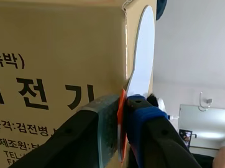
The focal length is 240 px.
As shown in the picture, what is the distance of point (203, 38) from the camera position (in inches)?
61.76

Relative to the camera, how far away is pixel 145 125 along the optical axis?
9.3 cm

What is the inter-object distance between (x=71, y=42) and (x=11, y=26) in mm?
31

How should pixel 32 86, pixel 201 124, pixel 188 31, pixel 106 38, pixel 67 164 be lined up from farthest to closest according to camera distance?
pixel 201 124 > pixel 188 31 > pixel 32 86 > pixel 106 38 > pixel 67 164

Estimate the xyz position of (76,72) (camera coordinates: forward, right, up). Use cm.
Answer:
(12.5, -1.8, 0.5)

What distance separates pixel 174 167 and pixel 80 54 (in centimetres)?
7.2

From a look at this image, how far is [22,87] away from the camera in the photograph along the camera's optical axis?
0.142m

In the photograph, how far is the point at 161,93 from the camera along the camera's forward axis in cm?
249.3

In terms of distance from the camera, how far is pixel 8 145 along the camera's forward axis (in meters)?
0.172

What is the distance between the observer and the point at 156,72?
2.252m

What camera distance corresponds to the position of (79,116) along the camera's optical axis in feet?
0.310

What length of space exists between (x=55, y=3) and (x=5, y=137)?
101mm

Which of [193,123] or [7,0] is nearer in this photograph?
[7,0]

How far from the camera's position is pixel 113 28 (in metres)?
0.108

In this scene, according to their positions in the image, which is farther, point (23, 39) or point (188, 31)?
point (188, 31)

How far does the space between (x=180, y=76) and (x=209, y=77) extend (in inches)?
10.49

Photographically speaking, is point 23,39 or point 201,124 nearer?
point 23,39

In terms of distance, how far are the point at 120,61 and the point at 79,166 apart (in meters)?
0.052

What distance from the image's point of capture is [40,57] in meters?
0.128

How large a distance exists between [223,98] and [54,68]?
7.954 ft

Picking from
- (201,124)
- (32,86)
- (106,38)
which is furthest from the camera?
(201,124)

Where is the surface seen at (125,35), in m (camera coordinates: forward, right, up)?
(0.110, 0.006, 0.022)

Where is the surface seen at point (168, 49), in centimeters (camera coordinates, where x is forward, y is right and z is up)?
(180.4, 42.3, 26.1)
